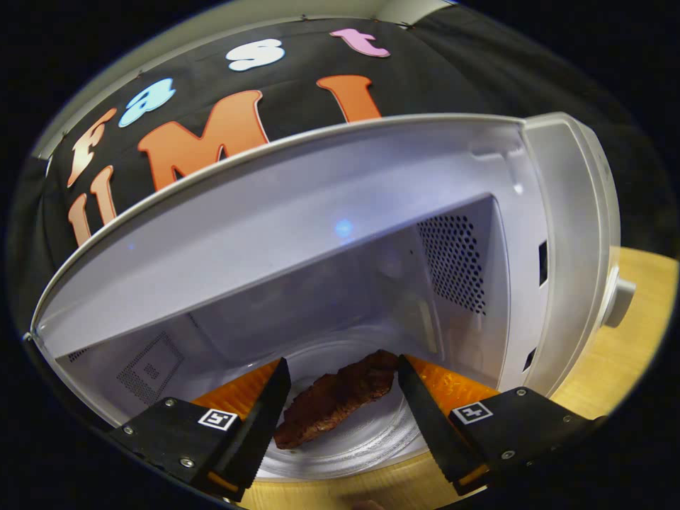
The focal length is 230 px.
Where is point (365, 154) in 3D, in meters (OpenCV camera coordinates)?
(0.006, -0.028, 0.051)

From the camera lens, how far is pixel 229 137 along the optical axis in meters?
0.422

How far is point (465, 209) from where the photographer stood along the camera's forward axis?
81 mm

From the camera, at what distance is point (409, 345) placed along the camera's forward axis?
221 millimetres

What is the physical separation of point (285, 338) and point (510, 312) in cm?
28.9

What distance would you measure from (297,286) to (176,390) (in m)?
0.228

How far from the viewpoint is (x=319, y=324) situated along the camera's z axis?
0.302m

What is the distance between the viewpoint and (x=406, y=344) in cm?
22.3

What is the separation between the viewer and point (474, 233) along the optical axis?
0.082 meters

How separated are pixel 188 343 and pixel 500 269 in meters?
0.351

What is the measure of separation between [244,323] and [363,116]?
1.927 feet

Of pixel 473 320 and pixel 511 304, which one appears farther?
pixel 473 320

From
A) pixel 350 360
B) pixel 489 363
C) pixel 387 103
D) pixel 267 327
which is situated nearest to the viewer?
pixel 489 363

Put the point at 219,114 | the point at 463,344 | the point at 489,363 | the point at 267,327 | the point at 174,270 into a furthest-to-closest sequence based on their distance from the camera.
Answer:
1. the point at 219,114
2. the point at 267,327
3. the point at 463,344
4. the point at 489,363
5. the point at 174,270

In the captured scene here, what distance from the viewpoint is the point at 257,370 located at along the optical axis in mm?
119

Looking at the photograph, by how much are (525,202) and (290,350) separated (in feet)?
1.021

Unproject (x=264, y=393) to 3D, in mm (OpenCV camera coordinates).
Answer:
(-39, 82, 93)

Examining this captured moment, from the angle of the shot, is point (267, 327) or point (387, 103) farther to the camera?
point (387, 103)

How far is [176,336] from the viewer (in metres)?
0.230

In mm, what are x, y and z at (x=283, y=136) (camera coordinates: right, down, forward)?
(-130, -316, 452)

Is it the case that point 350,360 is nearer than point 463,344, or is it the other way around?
point 463,344

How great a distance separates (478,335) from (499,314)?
29mm

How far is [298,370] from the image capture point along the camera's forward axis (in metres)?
0.239
